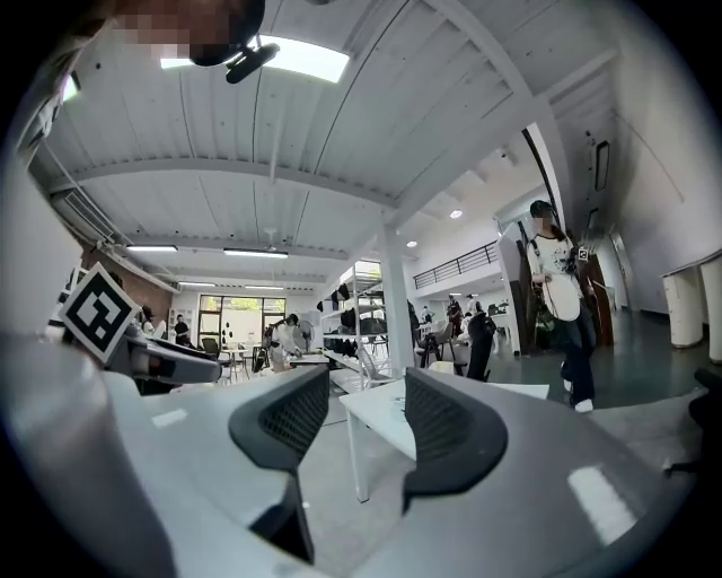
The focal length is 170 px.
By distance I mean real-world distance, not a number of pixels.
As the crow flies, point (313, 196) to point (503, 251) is 3.39m.
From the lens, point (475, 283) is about 5.23m away.
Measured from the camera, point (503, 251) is 2.61m away.
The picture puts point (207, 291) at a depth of 4.10m.
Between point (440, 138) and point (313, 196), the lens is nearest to point (440, 138).
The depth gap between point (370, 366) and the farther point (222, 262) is 1.59m.
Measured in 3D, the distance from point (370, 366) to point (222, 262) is 4.19m.
